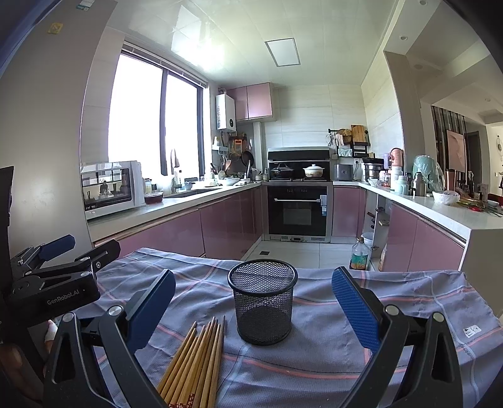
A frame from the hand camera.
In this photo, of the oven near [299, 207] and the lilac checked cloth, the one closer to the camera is the lilac checked cloth.
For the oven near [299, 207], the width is 32 in.
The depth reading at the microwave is 29 in.
